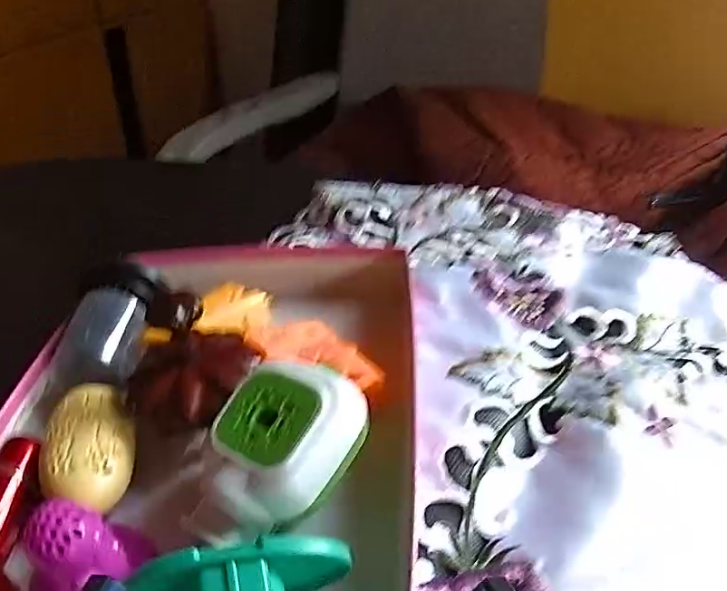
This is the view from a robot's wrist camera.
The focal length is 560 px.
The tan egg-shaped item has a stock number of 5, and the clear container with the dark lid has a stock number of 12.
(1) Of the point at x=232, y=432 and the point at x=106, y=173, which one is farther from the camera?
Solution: the point at x=106, y=173
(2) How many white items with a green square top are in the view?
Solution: Just one
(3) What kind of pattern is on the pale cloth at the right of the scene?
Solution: A floral pattern
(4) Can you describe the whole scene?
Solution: An open box with a pink rim holds a jumble of small colorful objects, including a clear container with a dark lid, a tan egg-shaped item and a white and green item. To its right lies a white cloth with flowers and leaves on it. Behind them are a dark surface, a reddish-brown fabric and a pale curved bar.
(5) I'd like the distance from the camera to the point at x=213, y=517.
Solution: 183 millimetres
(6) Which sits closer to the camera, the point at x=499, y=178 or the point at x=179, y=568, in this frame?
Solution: the point at x=179, y=568
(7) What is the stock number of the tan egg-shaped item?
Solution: 5
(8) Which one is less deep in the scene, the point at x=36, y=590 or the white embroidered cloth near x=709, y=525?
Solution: the point at x=36, y=590
